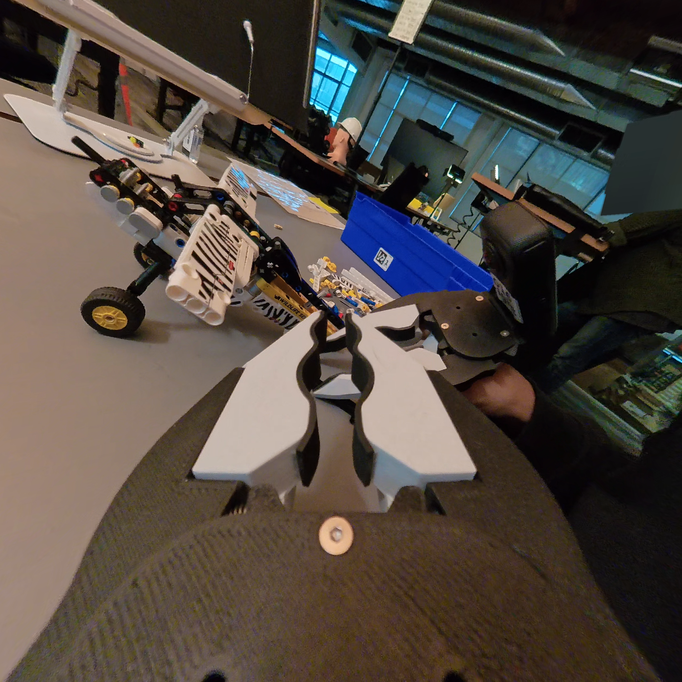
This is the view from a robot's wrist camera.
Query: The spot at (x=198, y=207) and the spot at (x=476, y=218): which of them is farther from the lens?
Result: spot at (x=476, y=218)
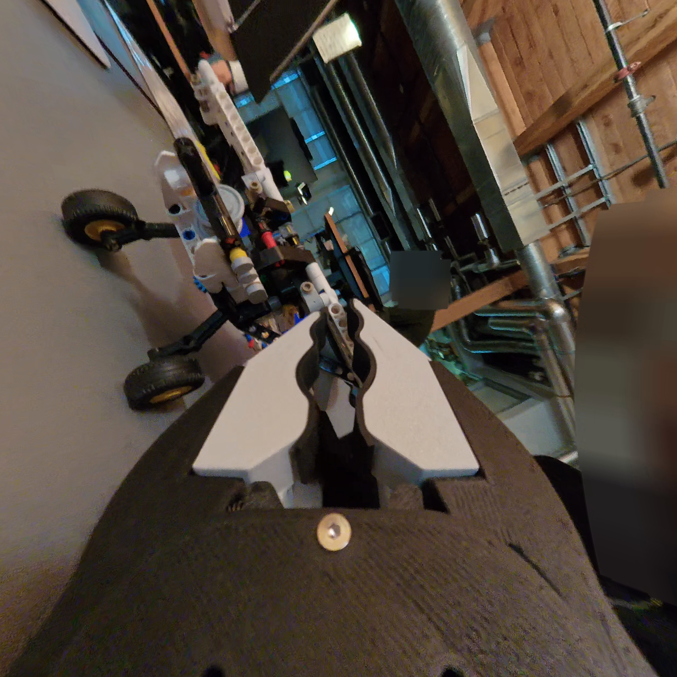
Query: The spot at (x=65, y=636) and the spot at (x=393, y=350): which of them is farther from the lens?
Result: spot at (x=393, y=350)
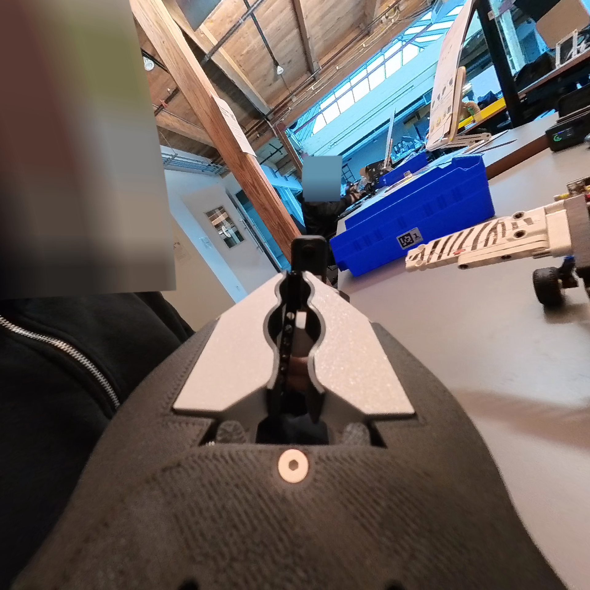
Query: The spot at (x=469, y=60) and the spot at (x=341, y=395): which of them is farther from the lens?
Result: spot at (x=469, y=60)
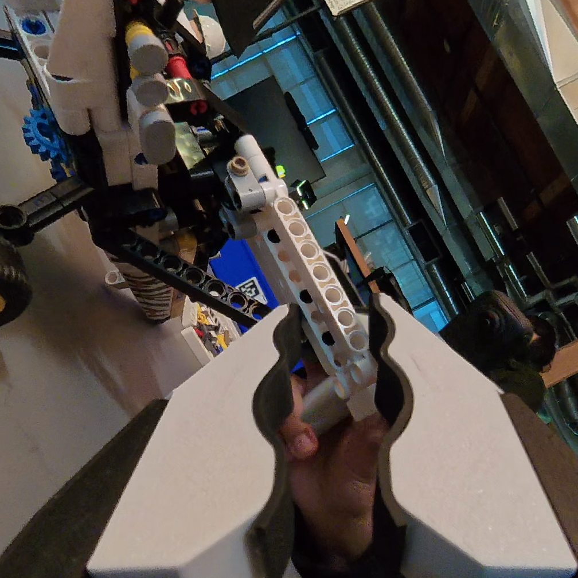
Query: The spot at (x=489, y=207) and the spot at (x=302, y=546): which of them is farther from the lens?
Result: spot at (x=489, y=207)
